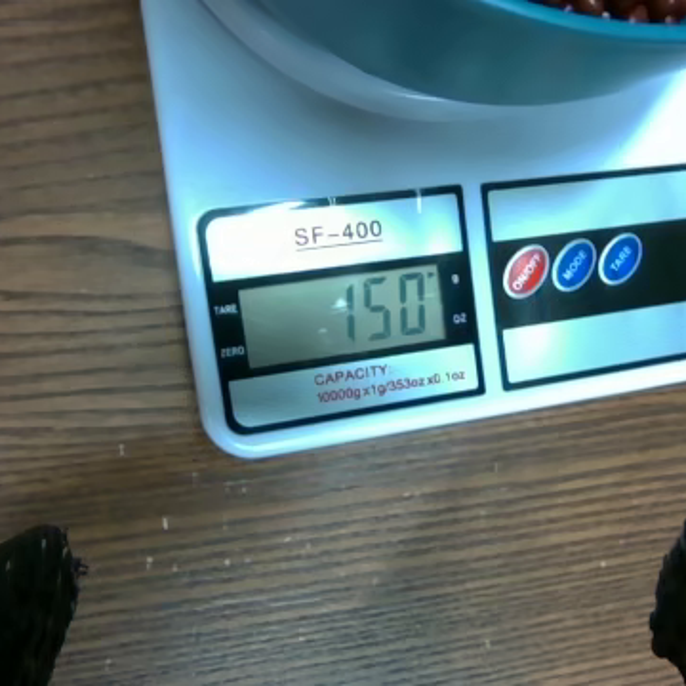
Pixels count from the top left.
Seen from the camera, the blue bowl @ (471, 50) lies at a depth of 95 millimetres.
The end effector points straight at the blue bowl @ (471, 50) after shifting 15 millimetres to the right and 71 millimetres up.
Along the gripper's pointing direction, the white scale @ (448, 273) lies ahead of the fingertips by 85 millimetres.
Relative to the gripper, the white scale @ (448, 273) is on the right.
